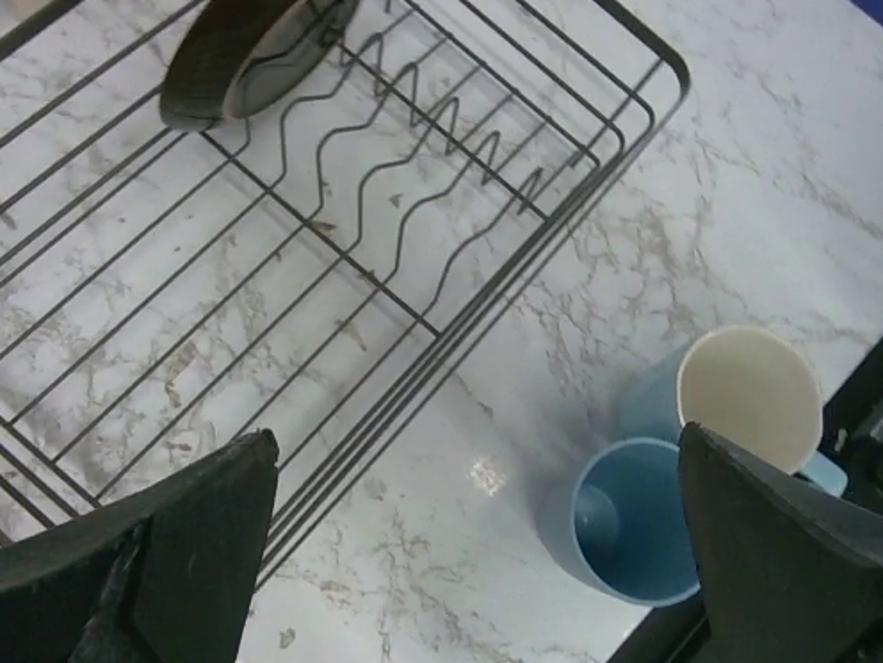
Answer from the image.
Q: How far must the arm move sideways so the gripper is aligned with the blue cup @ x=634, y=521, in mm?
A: 90 millimeters right, approximately.
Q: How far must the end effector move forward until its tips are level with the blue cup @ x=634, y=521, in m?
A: 0.104 meters in the pointing direction.
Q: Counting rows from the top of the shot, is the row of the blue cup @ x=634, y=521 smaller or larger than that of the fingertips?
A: The row number is larger for the blue cup @ x=634, y=521.
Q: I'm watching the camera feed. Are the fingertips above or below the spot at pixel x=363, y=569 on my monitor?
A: The fingertips appear above the spot at pixel x=363, y=569 in the frame.
